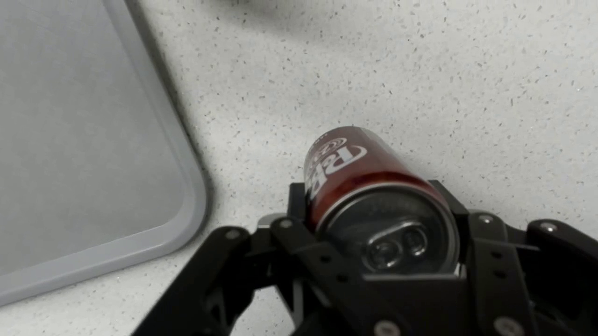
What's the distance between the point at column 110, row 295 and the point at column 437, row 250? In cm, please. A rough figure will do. 30
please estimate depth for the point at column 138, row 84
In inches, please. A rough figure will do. 10
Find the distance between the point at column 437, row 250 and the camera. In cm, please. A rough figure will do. 13
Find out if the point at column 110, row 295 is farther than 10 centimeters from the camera yes
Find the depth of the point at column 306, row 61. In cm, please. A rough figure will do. 26
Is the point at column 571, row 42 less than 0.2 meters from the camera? no
